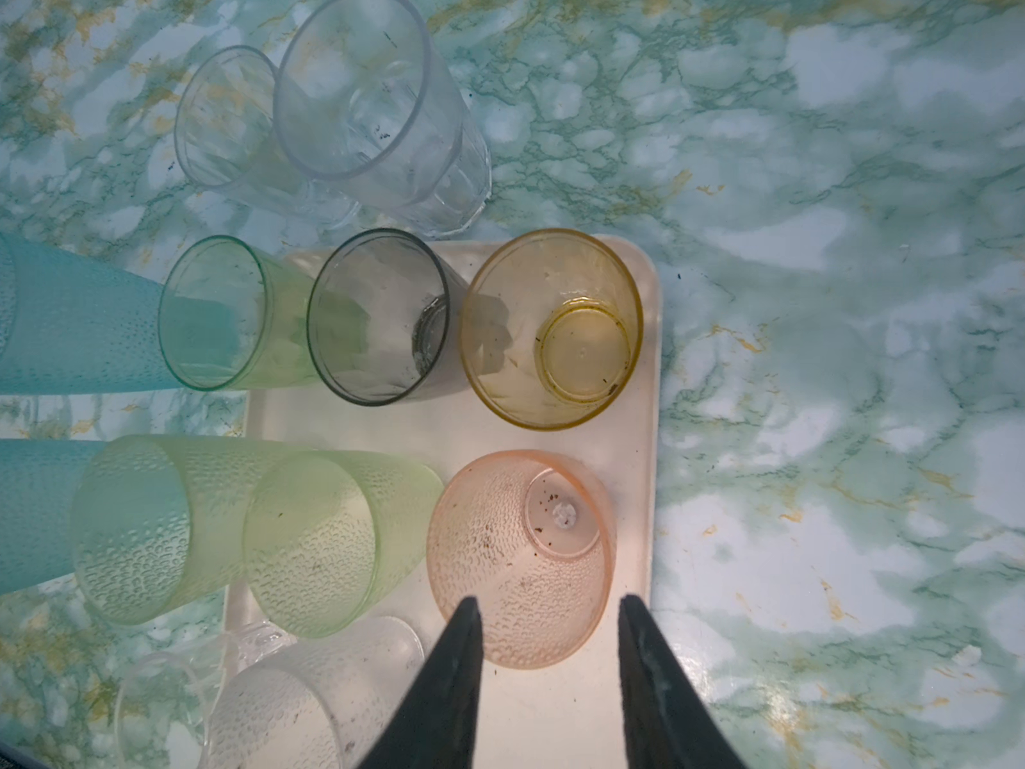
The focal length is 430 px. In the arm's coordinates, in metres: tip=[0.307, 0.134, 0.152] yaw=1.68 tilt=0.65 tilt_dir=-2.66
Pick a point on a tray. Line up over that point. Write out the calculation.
Tray: at (549, 714)
Going straight down, the gripper lands at: (612, 509)
Offset right in the picture: about -0.037 m
Offset up in the picture: about -0.101 m
Picture right, in the arm's axes = (cos(yaw), sin(yaw)) = (cos(1.68), sin(1.68)) = (-0.109, 0.994)
Picture up, in the arm's axes = (-sin(yaw), cos(yaw)) = (-0.994, -0.109)
Move = offset right * picture right + offset up * picture up = -0.037 * (-0.109, 0.994) + (-0.101) * (-0.994, -0.109) = (0.104, -0.026) m
Target = tip + move = (0.307, 0.134) + (0.104, -0.026) = (0.411, 0.108) m
Distance to move = sqrt(0.104^2 + (-0.026)^2) = 0.107 m
Lined up before the move (within 0.02 m)? 0.107 >= 0.02, so no
